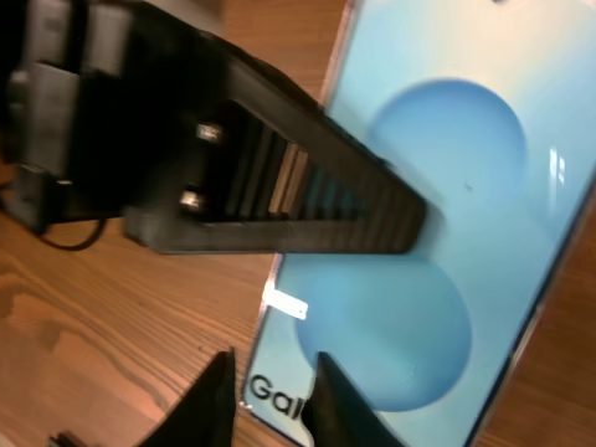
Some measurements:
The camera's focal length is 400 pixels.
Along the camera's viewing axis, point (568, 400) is 31 centimeters out.
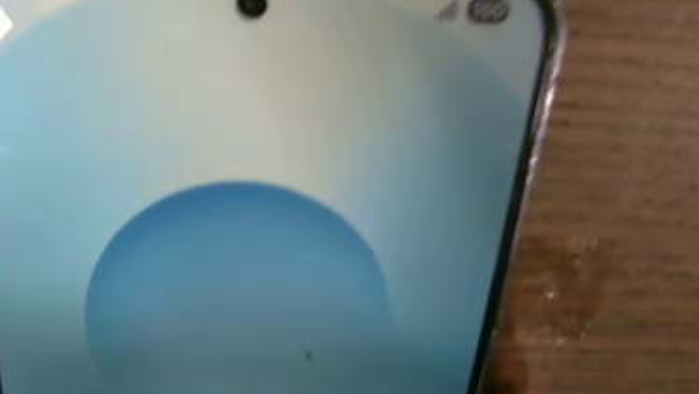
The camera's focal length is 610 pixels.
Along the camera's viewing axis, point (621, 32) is 9 centimeters out.
